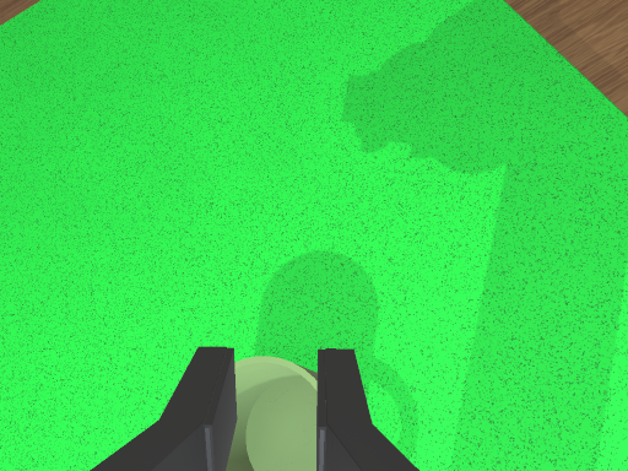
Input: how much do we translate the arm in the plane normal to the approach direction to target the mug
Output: It needs 1.5 centimetres to the left and 12.2 centimetres down.
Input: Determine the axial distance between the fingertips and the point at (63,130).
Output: The point at (63,130): 31.8 centimetres.
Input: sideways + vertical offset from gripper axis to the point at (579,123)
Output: That's 18.5 centimetres to the right and 4.4 centimetres up.
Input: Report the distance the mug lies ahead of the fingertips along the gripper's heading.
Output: About 13.6 centimetres.
